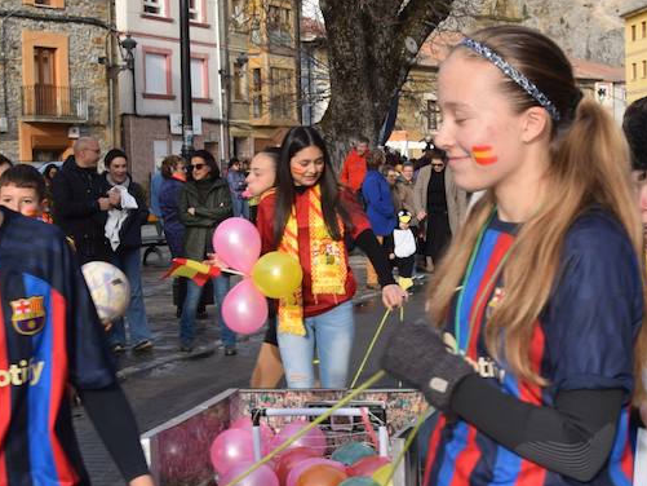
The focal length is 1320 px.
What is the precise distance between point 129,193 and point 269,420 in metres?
7.67

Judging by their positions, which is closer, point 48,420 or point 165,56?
point 48,420

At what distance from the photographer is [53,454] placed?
3164 mm

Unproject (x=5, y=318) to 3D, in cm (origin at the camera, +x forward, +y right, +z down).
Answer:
(316, -74, 18)

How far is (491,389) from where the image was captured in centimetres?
231

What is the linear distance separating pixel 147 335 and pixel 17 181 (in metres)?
6.38

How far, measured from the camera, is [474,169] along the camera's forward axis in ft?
8.15

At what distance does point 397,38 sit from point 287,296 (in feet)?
56.0

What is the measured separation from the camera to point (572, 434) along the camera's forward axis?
7.38 ft

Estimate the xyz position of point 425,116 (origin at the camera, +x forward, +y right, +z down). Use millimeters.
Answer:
(63328, 4917, -5998)

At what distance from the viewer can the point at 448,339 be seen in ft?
8.27

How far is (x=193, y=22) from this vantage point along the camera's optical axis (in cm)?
5746

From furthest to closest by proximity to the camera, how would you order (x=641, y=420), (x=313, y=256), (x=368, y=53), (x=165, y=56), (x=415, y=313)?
1. (x=165, y=56)
2. (x=368, y=53)
3. (x=415, y=313)
4. (x=313, y=256)
5. (x=641, y=420)

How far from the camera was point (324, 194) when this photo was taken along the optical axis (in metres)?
7.58

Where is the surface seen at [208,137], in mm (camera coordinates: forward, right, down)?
(58020, -4929, -4526)

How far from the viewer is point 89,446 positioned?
31.2 ft

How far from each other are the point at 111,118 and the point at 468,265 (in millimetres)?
48643

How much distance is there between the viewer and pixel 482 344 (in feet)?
8.04

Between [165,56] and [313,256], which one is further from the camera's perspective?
[165,56]

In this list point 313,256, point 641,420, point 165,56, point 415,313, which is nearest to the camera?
point 641,420

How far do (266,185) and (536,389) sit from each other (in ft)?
18.0

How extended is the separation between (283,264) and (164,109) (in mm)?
50481
